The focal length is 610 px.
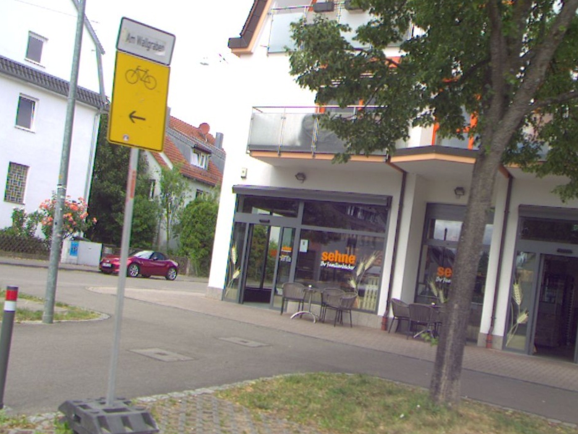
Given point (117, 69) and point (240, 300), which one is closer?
point (117, 69)

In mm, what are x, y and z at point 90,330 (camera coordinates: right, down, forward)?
(-2852, 1590, 9053)

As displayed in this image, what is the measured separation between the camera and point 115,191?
38.3m

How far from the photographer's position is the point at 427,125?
6.82 m

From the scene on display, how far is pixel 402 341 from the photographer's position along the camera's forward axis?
1223cm

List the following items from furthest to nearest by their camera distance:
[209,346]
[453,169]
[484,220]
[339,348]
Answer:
[453,169] > [339,348] > [209,346] > [484,220]

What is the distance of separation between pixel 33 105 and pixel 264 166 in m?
18.2

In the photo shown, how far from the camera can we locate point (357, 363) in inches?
340

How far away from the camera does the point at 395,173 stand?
574 inches

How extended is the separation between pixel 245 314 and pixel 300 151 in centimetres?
389

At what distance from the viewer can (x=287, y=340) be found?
10.2m

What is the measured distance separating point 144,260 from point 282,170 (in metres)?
12.7

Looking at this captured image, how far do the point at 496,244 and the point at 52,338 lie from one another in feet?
30.0

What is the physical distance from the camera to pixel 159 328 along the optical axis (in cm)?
989

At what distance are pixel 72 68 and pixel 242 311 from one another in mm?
6706

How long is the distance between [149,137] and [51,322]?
5665mm

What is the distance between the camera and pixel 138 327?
9853mm

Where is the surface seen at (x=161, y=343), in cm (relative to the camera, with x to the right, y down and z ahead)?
(-178, 171, 869)

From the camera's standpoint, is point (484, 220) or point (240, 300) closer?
point (484, 220)

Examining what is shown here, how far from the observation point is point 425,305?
1305 cm

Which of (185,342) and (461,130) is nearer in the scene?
(461,130)

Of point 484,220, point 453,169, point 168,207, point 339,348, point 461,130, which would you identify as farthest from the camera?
point 168,207

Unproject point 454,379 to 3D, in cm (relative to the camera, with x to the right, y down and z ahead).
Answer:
(163, 154, 581)
